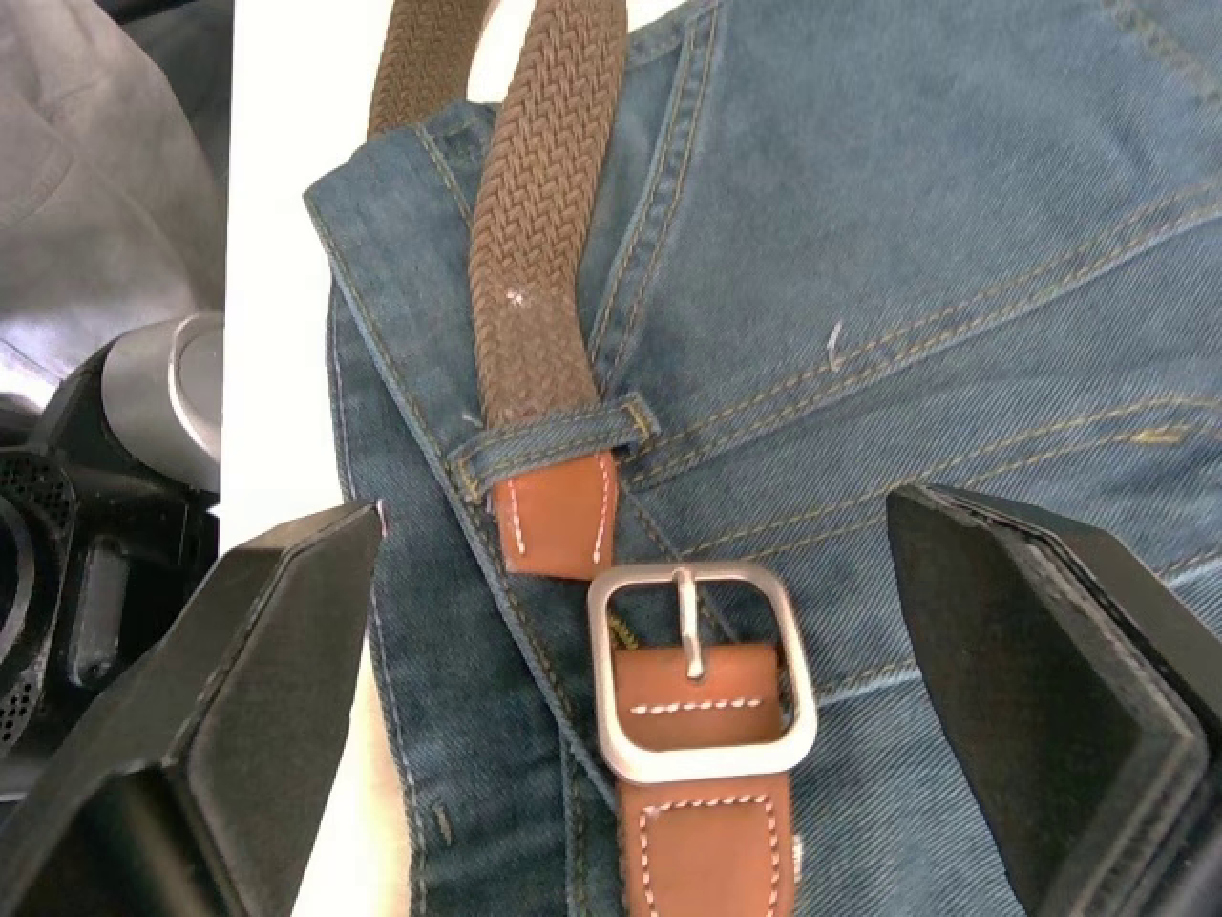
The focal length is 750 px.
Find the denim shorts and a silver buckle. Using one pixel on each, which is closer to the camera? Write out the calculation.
Denim shorts: at (905, 239), depth ≈ 15.9 cm
Silver buckle: at (642, 765), depth ≈ 10.8 cm
Depths: 10.8 < 15.9
Answer: silver buckle
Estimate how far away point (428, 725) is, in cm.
12.8
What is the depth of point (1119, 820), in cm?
5.9
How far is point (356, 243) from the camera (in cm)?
16.6
